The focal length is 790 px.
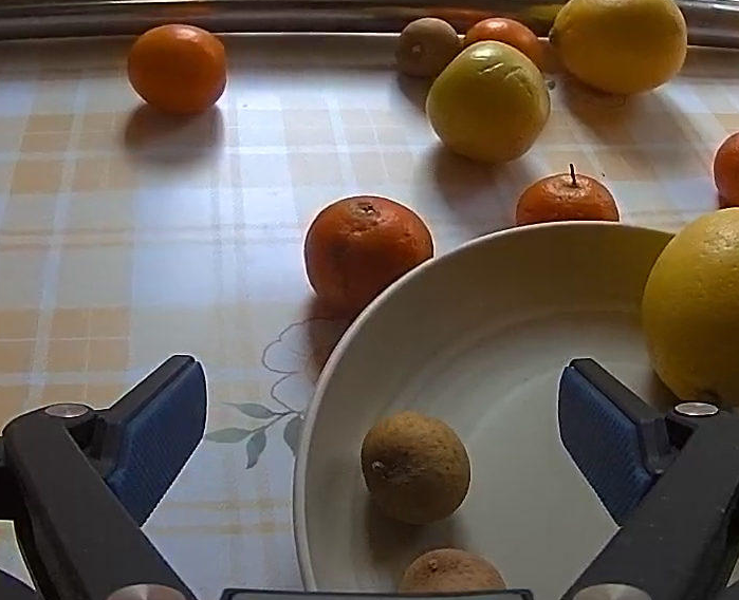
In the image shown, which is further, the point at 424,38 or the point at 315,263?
the point at 424,38

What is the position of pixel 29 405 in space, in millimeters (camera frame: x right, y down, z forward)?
(-97, 32, 212)

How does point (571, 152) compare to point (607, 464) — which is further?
point (571, 152)

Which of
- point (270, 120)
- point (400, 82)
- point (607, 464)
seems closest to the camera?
point (607, 464)

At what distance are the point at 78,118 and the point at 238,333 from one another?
0.414 ft

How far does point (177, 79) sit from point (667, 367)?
20.5cm

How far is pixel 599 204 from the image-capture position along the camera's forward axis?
10.37 inches

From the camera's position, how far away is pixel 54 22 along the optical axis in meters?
0.32

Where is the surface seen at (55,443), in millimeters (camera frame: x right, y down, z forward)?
(-39, 19, 93)

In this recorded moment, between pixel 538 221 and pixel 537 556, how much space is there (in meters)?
0.12

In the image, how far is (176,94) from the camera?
294mm

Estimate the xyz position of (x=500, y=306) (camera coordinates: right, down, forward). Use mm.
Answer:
(40, 2, 241)

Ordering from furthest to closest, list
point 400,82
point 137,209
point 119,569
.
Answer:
point 400,82
point 137,209
point 119,569

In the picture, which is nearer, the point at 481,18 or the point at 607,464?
the point at 607,464

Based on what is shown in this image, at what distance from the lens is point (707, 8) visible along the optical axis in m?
0.39

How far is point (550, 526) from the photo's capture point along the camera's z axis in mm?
203

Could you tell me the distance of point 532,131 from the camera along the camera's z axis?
28.9cm

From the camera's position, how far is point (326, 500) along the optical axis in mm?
183

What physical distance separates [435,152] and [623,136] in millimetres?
92

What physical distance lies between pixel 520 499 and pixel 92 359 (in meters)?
0.13

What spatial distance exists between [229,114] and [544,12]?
0.17 metres

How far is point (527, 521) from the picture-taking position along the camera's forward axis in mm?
204

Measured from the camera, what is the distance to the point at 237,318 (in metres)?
0.24
